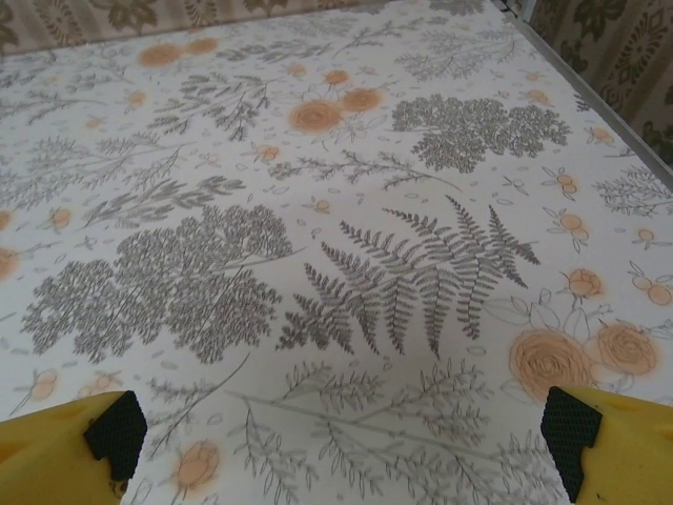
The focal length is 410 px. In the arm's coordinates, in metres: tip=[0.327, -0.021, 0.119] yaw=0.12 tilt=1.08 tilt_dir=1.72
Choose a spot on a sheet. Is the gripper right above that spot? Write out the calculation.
Sheet: pixel (338, 234)
Where the gripper would land: (354, 480)
Gap right in the picture ≈ -0.006 m
Gap up in the picture ≈ 0.136 m
Picture right, in the arm's axes = (cos(yaw), sin(yaw)) = (cos(0.12), sin(0.12)) = (0.993, 0.120)
Picture up, in the arm's axes = (-sin(yaw), cos(yaw)) = (-0.120, 0.993)
Move = gap right × picture right + gap up × picture up = -0.006 × (0.993, 0.120) + 0.136 × (-0.120, 0.993) = (-0.022, 0.134) m
Target = tip + move = (0.327, -0.021) + (-0.022, 0.134) = (0.305, 0.113) m
Length of the move = √((-0.022)² + 0.134²) = 0.136 m
Lined up (within 0.02 m)? 0.136 ≥ 0.02, so no
